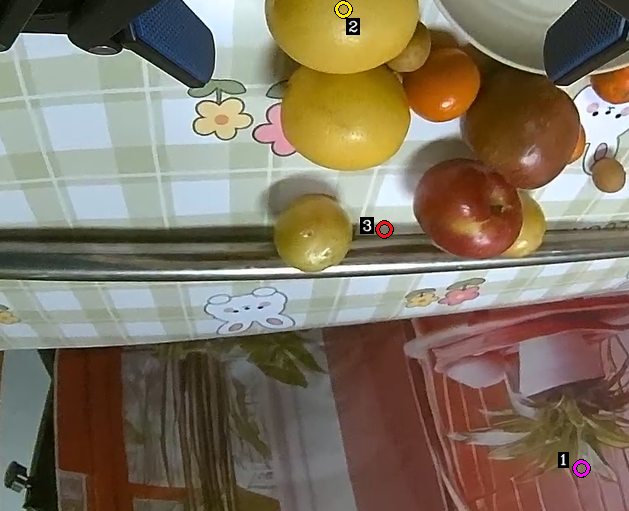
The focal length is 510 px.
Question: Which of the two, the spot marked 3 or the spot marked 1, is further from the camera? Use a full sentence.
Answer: Between the spot marked 3 and the spot marked 1, the object deeper in the scene is the spot marked 1.

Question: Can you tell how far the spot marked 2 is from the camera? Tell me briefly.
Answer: The camera depth at the spot marked 2 is 0.173 meters.

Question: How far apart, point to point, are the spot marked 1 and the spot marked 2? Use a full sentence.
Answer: The spot marked 1 and the spot marked 2 are 0.699 meters apart.

